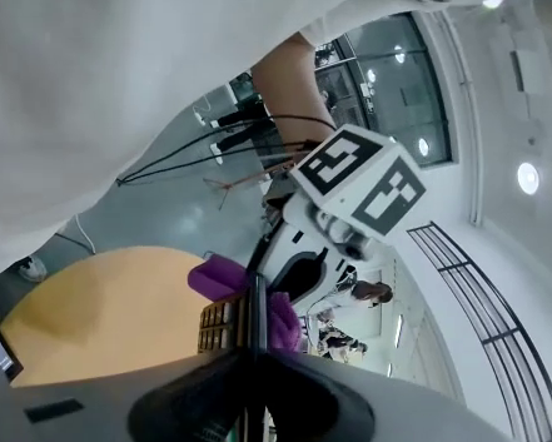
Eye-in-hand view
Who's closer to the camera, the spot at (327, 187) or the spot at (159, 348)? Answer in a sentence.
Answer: The spot at (327, 187) is nearer.
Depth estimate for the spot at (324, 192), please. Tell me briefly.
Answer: Maybe 12.7 centimeters.
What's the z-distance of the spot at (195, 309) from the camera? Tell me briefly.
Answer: Depth: 47.3 centimeters.
